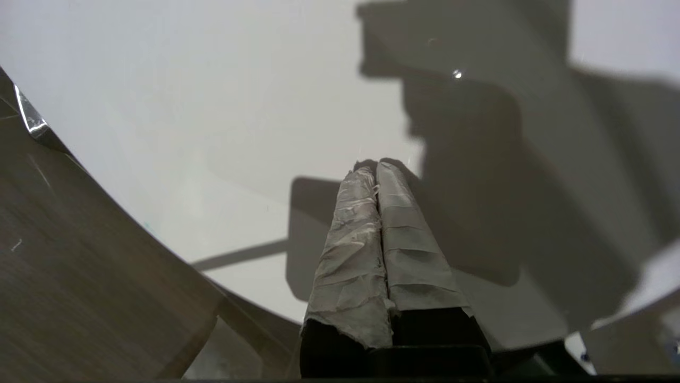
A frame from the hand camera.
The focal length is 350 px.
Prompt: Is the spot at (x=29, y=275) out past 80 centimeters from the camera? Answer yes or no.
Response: No

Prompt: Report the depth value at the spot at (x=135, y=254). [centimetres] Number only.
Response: 59.9

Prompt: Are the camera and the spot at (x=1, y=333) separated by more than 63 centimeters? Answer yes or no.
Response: No

